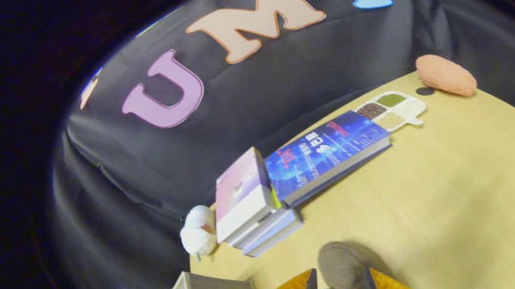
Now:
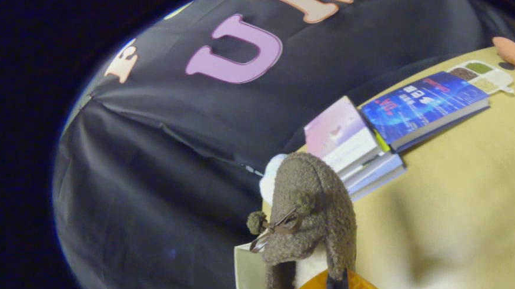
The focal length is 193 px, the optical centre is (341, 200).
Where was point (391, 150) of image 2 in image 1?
[285, 206]
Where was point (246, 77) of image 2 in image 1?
[170, 121]
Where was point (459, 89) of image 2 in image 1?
[359, 131]
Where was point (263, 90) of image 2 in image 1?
[187, 135]
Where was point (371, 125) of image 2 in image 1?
[268, 181]
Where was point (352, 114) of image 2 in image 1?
[253, 168]
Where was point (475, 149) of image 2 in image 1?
[371, 197]
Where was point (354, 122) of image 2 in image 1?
[252, 178]
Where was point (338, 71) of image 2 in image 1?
[253, 118]
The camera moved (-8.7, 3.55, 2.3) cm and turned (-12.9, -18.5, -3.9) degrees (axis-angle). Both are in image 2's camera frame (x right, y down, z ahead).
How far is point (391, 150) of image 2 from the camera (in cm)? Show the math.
In image 1: (285, 206)
Lens distortion: too large to triangulate
Depth ≈ 36.1 cm
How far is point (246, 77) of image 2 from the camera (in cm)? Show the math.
In image 1: (170, 121)
Lens distortion: too large to triangulate
Depth ≈ 46.9 cm
